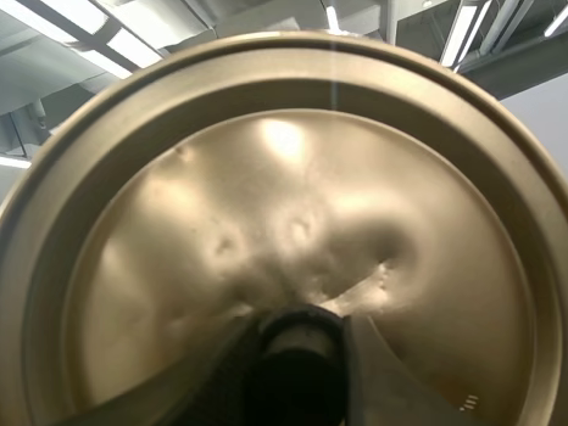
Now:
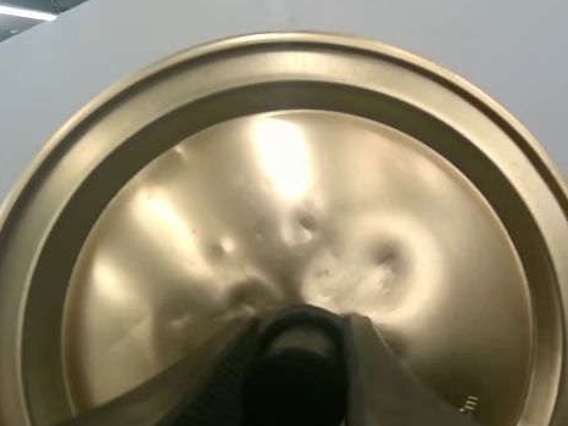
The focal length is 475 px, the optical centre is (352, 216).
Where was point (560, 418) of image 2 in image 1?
moved
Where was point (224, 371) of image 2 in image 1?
on the gripper
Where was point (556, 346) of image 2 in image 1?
moved
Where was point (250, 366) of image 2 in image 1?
on the gripper
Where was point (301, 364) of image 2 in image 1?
on the gripper
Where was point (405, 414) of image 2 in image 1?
on the gripper
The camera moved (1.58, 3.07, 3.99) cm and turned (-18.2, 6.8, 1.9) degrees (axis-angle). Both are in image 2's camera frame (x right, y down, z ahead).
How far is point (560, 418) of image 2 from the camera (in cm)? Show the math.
Match in image 1: it moved, so can't triangulate
Depth by eye ≈ 14.0 cm
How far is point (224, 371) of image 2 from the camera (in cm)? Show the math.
Match in image 1: it moves with the camera, so can't triangulate
Depth by eye ≈ 9.5 cm
